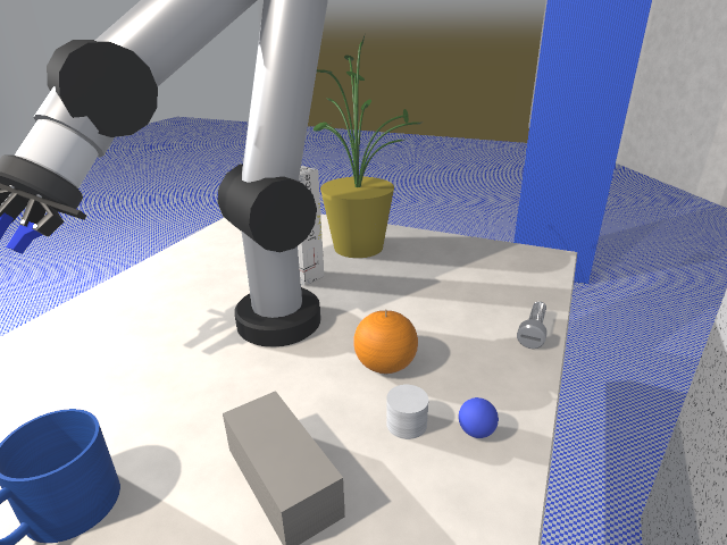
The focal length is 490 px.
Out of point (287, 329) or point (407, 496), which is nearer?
point (407, 496)

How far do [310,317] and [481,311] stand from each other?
0.881 ft

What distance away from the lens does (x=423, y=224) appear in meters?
2.862

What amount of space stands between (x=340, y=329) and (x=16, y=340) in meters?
0.474

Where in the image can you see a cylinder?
(407, 411)

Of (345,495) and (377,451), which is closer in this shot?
(345,495)

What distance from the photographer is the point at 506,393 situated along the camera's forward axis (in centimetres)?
60.3

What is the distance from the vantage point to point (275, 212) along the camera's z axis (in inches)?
24.13

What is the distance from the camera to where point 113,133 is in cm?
53.6

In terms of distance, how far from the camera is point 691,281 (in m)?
2.213

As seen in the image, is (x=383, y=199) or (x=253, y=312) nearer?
(x=253, y=312)

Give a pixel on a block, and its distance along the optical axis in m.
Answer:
[284, 469], 0.441 m

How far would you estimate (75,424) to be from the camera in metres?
0.481

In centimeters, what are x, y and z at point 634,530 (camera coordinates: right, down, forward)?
(63.5, 60.6, 115.1)

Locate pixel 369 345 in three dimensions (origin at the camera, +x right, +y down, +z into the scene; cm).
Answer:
(0.8, 9.0, 60.1)

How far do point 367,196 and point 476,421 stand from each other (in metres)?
0.480

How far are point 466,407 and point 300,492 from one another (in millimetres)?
203

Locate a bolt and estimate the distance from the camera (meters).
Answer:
(533, 327), 0.665 meters

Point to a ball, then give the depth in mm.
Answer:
[478,418], 518 mm

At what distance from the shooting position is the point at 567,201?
6.820 ft

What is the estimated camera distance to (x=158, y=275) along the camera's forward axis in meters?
0.896
